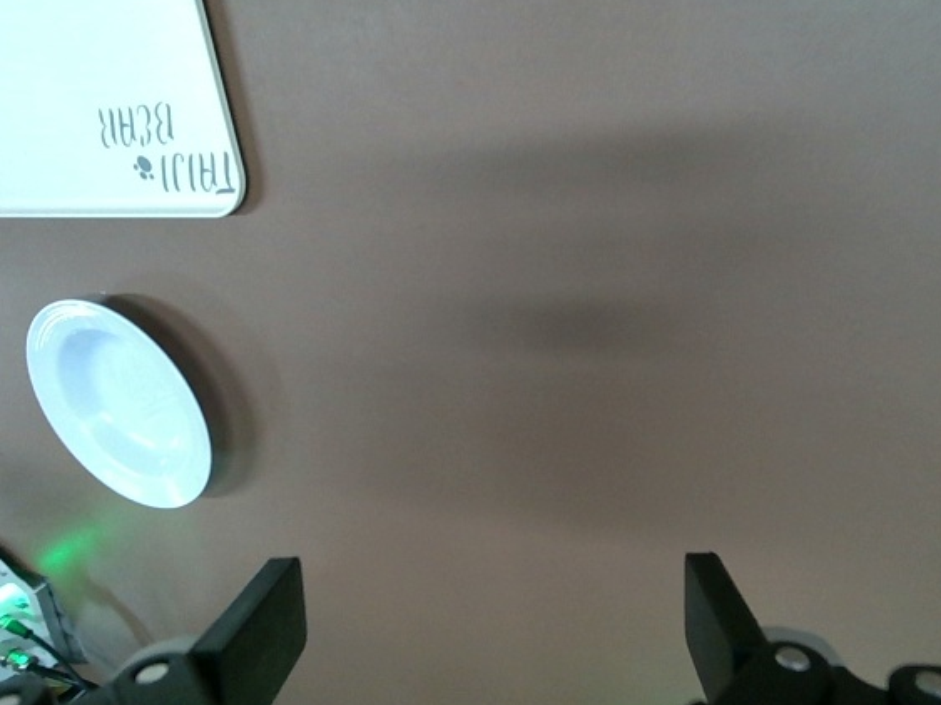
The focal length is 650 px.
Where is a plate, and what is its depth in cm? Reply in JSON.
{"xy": [116, 403], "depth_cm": 64.0}
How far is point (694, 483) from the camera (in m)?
0.447
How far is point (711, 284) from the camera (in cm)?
38.9
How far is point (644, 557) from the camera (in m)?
0.488
